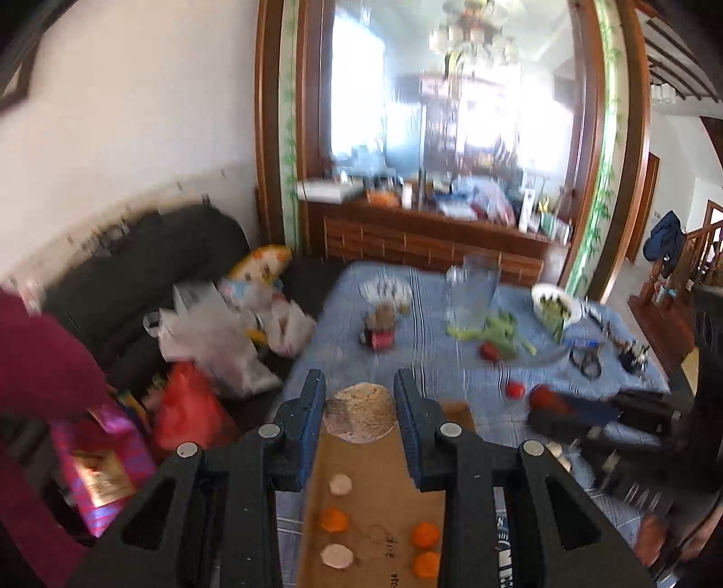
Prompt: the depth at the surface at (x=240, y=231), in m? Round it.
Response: 1.18 meters

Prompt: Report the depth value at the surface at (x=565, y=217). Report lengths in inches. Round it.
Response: 35 inches

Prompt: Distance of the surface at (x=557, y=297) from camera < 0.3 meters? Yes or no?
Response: no

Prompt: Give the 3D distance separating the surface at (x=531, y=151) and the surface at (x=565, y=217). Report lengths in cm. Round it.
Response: 31 centimeters

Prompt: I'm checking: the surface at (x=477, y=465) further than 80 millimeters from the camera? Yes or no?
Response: no

